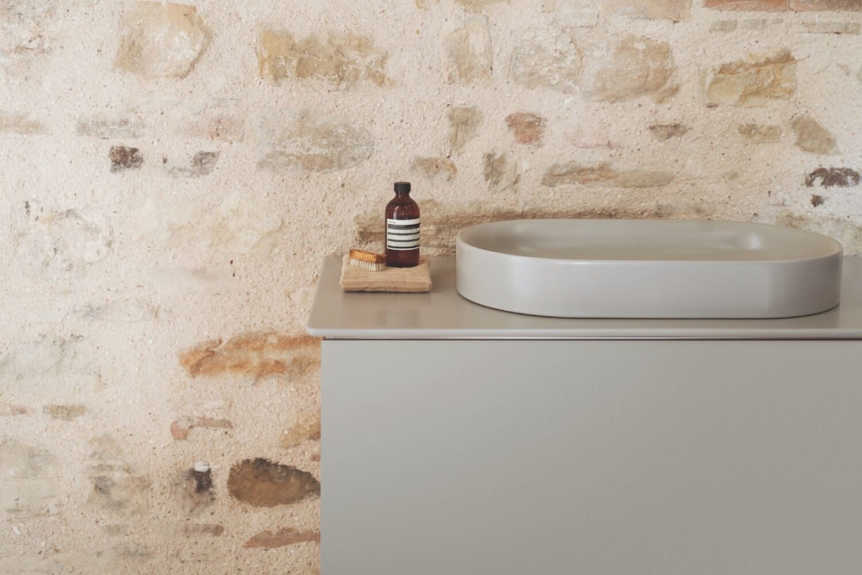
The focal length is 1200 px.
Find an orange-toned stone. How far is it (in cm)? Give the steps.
Pixel: (253, 356)
Endpoints: (179, 359), (319, 351)
Size in the image = √((319 - 179)² + (359 - 351)²) = 140 px
Real size ≈ 27.5 cm
Depth = focal length · real size / size in the image = 1200 · 27.5 / 140 = 235.7 cm
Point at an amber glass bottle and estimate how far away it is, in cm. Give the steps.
Pixel: (401, 228)
Endpoints: (401, 182), (401, 266)
Size in the image = 266 - 182 = 84 px
Real size ≈ 15.0 cm
Depth = focal length · real size / size in the image = 1200 · 15.0 / 84 = 214.3 cm
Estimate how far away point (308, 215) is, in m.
2.322
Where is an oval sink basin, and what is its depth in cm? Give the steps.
Pixel: (646, 269)
Endpoints: (458, 263), (841, 271)
Size in the image = √((841 - 458)² + (271 - 263)²) = 383 px
Real size ≈ 62.3 cm
Depth = focal length · real size / size in the image = 1200 · 62.3 / 383 = 195.2 cm
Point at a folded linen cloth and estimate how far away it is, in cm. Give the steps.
Pixel: (386, 277)
Endpoints: (341, 277), (430, 278)
Size in the image = √((430 - 341)² + (278 - 277)²) = 89 px
Real size ≈ 15.3 cm
Depth = focal length · real size / size in the image = 1200 · 15.3 / 89 = 206.3 cm
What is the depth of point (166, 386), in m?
2.362
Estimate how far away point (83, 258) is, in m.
2.319
